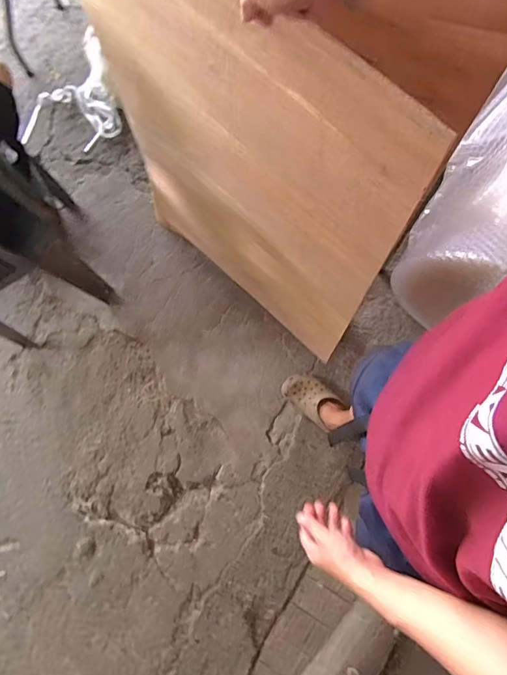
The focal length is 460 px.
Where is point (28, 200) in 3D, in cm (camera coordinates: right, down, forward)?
(-49.7, -30.8, 102.4)

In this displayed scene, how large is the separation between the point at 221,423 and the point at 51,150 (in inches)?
44.75

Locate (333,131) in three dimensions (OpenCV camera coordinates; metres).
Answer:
(0.096, -0.248, 0.541)

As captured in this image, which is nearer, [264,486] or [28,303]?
[264,486]

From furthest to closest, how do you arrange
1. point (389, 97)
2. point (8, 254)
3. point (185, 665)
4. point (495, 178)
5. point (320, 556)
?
point (185, 665) > point (8, 254) > point (495, 178) > point (320, 556) > point (389, 97)

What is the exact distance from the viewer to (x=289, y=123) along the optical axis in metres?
0.598

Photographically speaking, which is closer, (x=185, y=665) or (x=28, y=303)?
(x=185, y=665)

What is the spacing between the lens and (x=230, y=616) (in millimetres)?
1312

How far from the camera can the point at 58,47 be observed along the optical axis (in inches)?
68.32

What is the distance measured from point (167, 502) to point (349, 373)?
68.4 cm

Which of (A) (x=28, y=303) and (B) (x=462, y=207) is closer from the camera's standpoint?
(B) (x=462, y=207)

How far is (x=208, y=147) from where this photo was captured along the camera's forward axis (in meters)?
0.850

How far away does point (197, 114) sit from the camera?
0.788m

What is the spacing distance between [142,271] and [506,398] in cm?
137.3

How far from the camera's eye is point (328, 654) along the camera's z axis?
1.273m

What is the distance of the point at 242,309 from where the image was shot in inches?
56.52

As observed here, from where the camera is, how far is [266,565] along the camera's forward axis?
4.371ft

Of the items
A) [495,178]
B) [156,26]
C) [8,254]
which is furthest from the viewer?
[8,254]

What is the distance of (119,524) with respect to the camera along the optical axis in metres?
1.380

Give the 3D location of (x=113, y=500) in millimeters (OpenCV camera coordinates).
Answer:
(-420, 488, 1395)

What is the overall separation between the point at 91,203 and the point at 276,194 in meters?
1.015

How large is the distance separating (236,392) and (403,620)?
0.982 metres

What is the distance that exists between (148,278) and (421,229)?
38.45 inches
